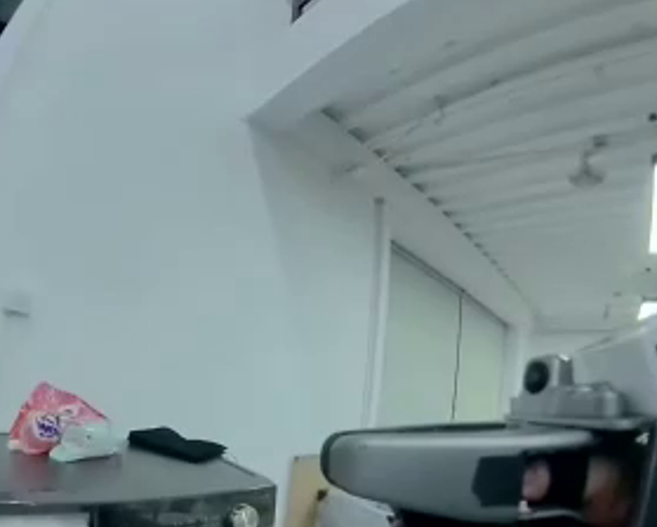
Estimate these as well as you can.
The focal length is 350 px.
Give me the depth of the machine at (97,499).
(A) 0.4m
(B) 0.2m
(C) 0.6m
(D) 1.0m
A
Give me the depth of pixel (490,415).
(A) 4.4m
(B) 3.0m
A
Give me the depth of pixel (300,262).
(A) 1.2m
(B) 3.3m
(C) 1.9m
C
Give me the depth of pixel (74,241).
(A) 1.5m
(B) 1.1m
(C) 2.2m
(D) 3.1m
B
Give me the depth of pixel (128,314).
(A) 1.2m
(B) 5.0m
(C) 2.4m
A
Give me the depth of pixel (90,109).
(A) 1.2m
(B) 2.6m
A
